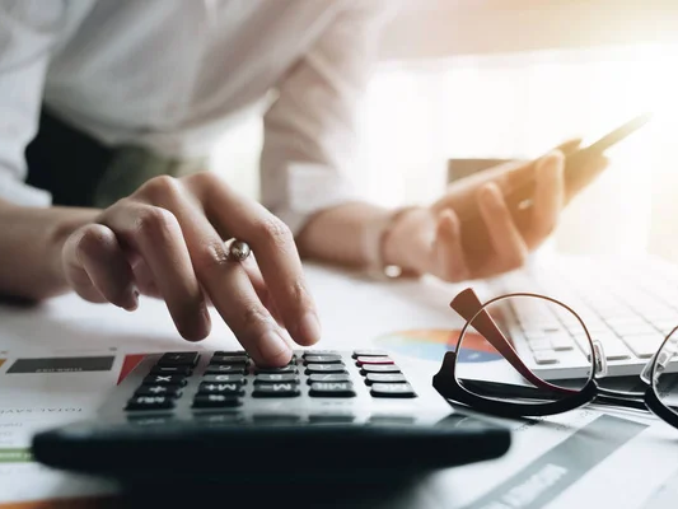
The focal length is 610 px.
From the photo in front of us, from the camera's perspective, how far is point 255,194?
119 cm

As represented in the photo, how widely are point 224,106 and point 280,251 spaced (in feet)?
1.64

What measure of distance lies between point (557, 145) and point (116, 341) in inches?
13.7

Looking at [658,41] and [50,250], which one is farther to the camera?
[658,41]

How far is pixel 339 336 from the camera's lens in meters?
0.37

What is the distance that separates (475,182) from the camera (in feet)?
1.80

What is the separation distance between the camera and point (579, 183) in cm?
47

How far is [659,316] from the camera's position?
1.11ft

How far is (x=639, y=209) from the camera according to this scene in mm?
742

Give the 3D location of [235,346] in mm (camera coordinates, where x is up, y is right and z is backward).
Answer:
(-49, -55, -328)

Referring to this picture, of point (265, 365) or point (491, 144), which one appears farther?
point (491, 144)

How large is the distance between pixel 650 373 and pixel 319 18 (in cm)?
58

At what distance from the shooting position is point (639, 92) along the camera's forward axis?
2.27 feet

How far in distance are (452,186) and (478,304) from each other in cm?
34

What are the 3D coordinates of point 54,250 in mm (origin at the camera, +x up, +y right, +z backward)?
(3, -183, -397)

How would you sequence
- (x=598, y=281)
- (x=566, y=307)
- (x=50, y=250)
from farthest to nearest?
1. (x=598, y=281)
2. (x=50, y=250)
3. (x=566, y=307)

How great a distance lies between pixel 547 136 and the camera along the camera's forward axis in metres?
0.81

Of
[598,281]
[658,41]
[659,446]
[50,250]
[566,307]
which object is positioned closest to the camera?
[659,446]

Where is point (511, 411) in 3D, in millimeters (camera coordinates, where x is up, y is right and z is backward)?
(-62, 68, -239)

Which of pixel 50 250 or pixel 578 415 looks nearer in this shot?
pixel 578 415

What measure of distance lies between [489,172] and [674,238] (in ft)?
0.90

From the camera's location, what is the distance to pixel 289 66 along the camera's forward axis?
0.77m

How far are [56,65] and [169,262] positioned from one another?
1.42 ft
